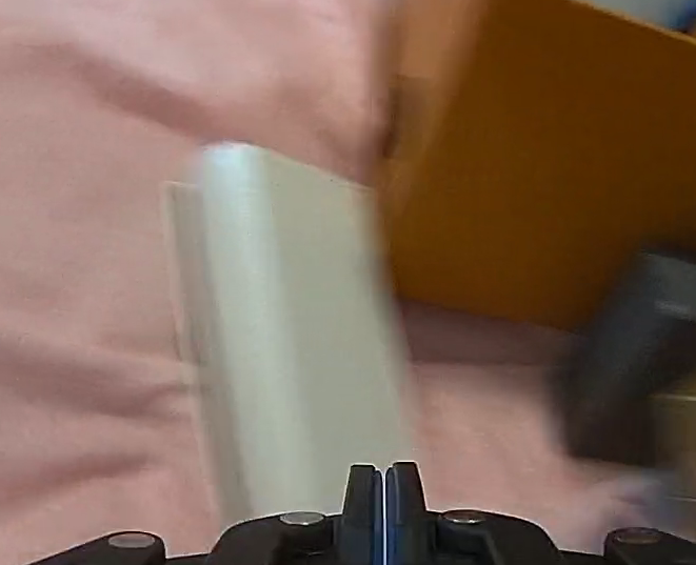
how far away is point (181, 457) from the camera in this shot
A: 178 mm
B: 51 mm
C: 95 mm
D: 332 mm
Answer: A
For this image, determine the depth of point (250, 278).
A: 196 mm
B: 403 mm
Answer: A
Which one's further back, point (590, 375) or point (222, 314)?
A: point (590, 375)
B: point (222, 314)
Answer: A
